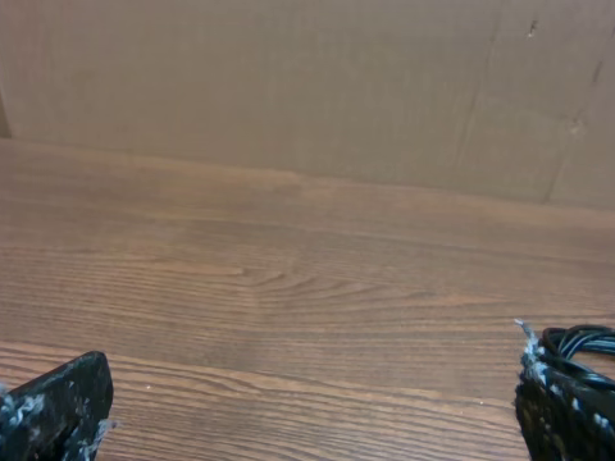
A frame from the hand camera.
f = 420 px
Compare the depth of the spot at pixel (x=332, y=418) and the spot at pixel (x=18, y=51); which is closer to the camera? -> spot at pixel (x=332, y=418)
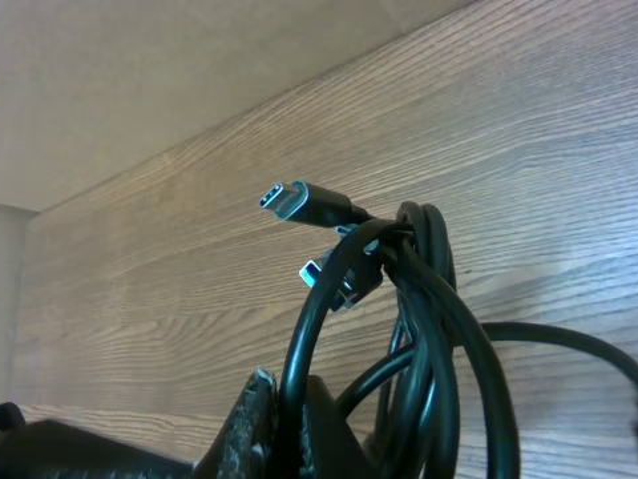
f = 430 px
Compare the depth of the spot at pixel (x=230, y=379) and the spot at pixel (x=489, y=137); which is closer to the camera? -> spot at pixel (x=489, y=137)
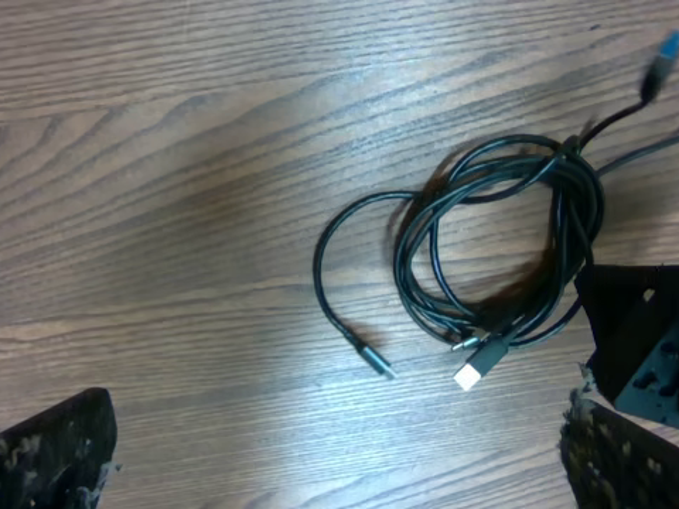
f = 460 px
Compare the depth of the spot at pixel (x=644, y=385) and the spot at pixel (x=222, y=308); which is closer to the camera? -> spot at pixel (x=644, y=385)
